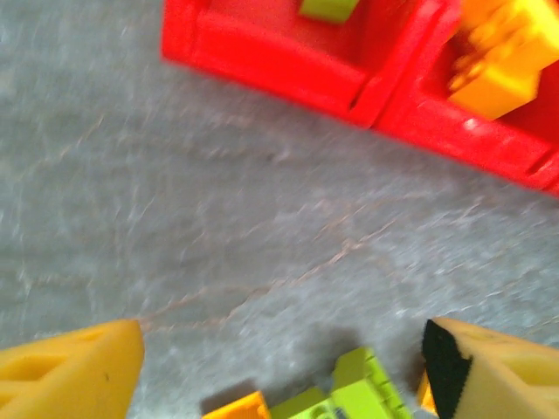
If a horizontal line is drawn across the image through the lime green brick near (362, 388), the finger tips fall above it.
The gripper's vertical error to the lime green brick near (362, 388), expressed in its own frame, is 8 cm down.
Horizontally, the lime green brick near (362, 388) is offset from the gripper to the right.
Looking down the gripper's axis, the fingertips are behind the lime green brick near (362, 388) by 4 cm.
